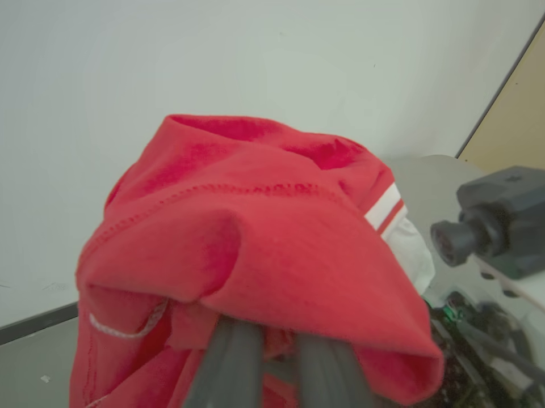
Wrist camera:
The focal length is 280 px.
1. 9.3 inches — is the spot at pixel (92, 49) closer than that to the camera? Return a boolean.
False
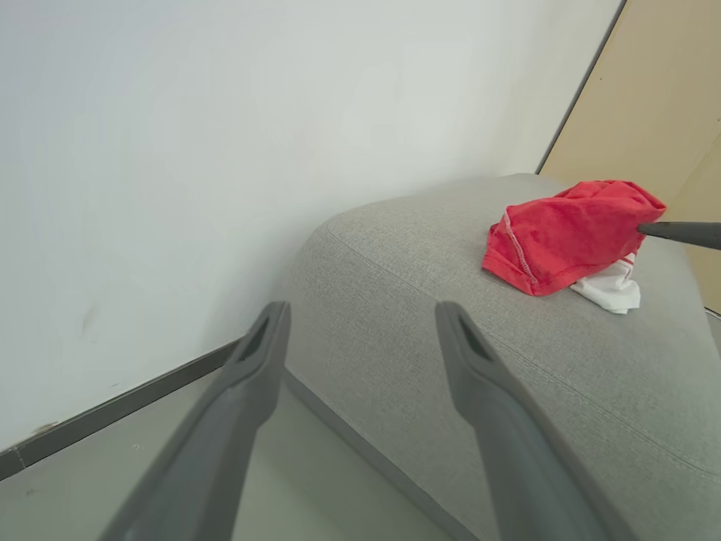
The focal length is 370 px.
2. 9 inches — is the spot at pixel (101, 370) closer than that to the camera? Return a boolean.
False
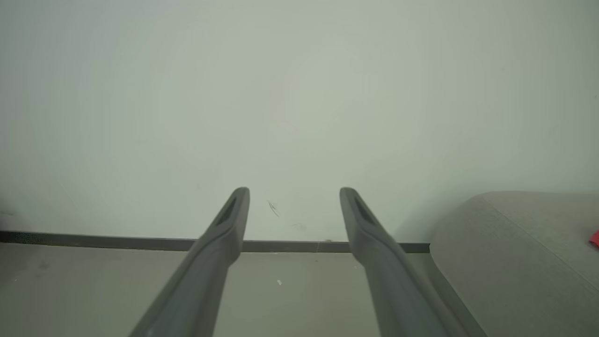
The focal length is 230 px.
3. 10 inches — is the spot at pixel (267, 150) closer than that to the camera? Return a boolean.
False
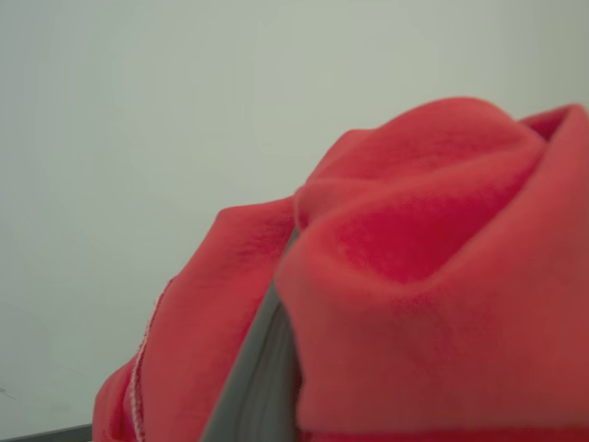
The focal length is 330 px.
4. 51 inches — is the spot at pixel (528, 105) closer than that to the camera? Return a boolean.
True
